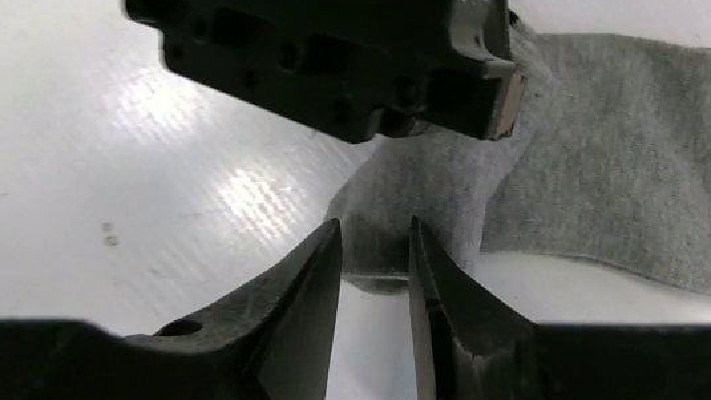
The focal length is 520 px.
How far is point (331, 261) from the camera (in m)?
0.133
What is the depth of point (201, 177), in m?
0.186
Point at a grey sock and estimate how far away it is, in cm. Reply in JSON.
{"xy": [651, 161], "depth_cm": 17.2}
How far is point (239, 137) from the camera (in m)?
0.186
